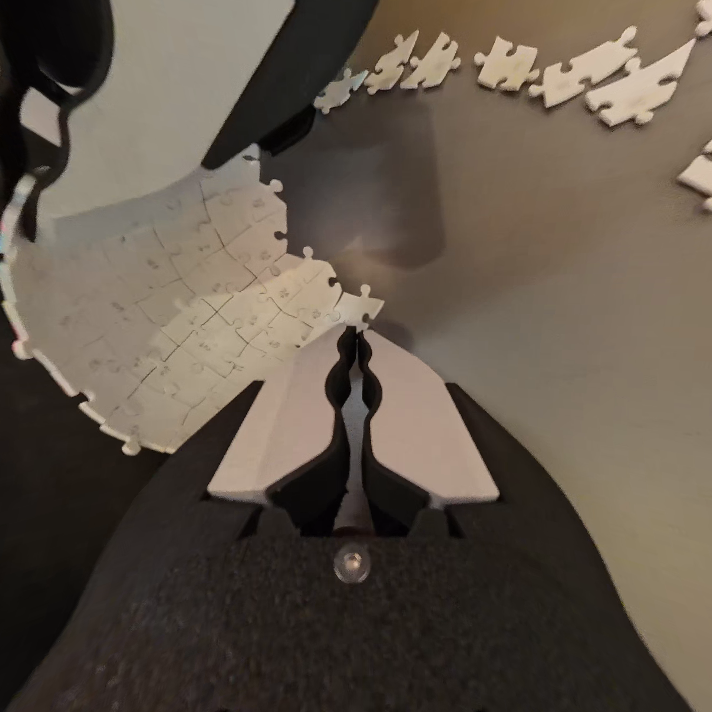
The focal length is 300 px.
(1) Which is nearer in depth, the point at (x=516, y=314) or the point at (x=539, y=32)?
Solution: the point at (x=516, y=314)
(2) Measure the straight-line distance from the point at (x=254, y=295) to the table at (x=539, y=308).
Solution: 140 millimeters
(3) I need the actual distance from the point at (x=507, y=47) to the point at (x=539, y=32), not the on-screen one.
Solution: 18 millimeters
